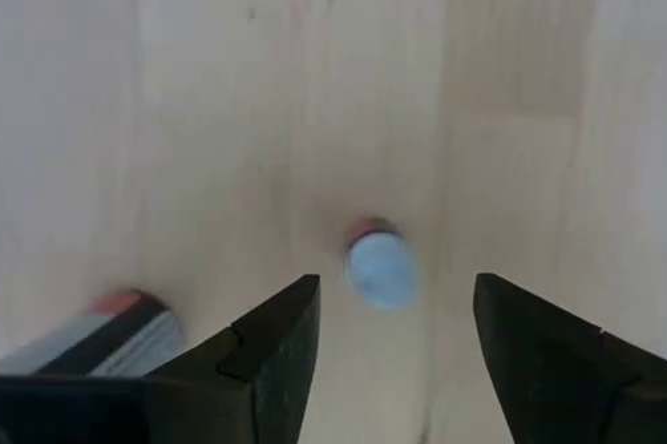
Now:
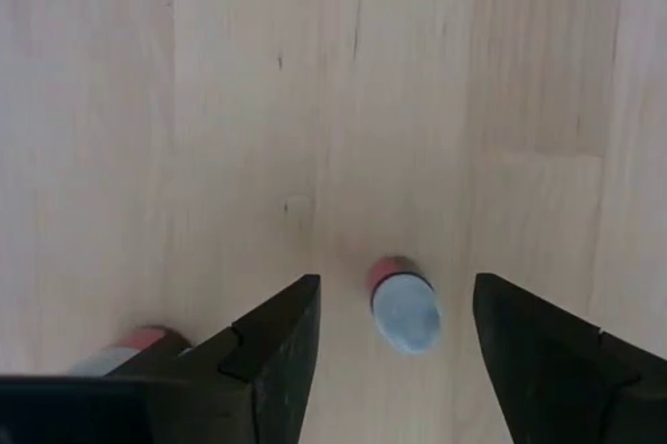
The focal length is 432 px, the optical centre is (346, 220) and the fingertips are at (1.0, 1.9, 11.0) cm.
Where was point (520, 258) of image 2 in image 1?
[491, 219]
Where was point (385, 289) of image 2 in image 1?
[361, 247]
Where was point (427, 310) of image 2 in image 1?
[401, 266]
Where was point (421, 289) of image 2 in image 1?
[396, 246]
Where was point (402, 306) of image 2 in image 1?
[378, 263]
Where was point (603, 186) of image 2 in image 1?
[573, 147]
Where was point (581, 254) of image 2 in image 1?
[550, 214]
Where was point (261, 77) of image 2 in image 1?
[234, 38]
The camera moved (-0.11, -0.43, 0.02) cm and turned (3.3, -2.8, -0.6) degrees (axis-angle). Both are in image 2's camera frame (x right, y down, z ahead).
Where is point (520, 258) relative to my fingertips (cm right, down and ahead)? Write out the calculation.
In image 1: (491, 219)
Lens distortion: small, but the parallax is too slight for a reliable depth
Estimated depth ≈ 14.4 cm
Right of the camera = (x − centre x) × depth ÷ focal length = (520 − 346) × 14.4 ÷ 432 = 5.8 cm
Down from the camera = (y − centre y) × depth ÷ focal length = (258 − 220) × 14.4 ÷ 432 = 1.3 cm
From the fingertips = (right, down, depth) − fingertips = (5.8, 1.3, 14.4) − (1.0, 1.9, 11.0) = (4.8, -0.6, 3.4) cm
Between the fingers? no
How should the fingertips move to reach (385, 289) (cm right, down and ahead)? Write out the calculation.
In image 1: (361, 247)
Lens distortion: small
Corrected for the turn = (361, 247) rotated by (-3.3, 2.8, 0.6) degrees = (382, 272)
Parallax in y = 272 − 289 = -17 px
Pixels from centre = 272 − 220 = 52 px
Depth = (focal length × move down − pixels from centre × move ahead) ÷ parallax = (432 × (-0.43) − 52 × 0.02) ÷ (-17) = (-185.76 − 1.04) ÷ (-17) = -186.8 ÷ (-17) = 11.0 cm
Right of the camera = (x − centre x) × depth ÷ focal length = (385 − 346) × 11.0 ÷ 432 = 1.0 cm
Down from the camera = (y − centre y) × depth ÷ focal length = (289 − 220) × 11.0 ÷ 432 = 1.8 cm
From the fingertips = (right, down, depth) − fingertips = (1.0, 1.8, 11.0) − (1.0, 1.9, 11.0) = (0.0, -0.1, 0.0) cm
Between the fingers? yes
